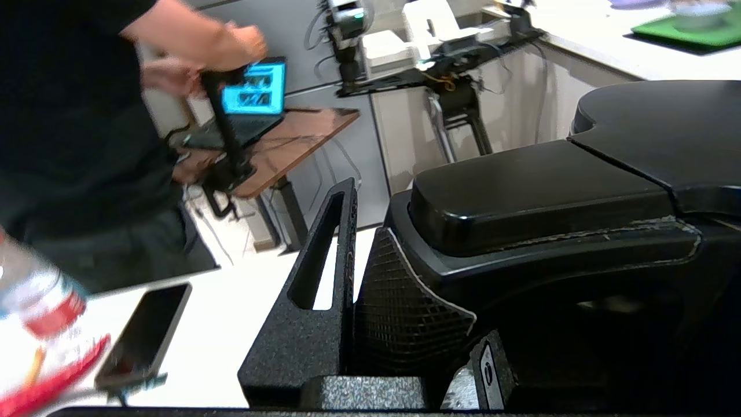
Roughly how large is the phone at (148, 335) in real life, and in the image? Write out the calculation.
True span: about 16.6 cm
Endpoints: (118, 389), (178, 285)
Span in the image = sqrt((178 - 118)^2 + (389 - 285)^2) = 120 px
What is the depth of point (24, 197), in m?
0.616
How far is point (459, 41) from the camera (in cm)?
123.2
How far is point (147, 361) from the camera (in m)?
0.475
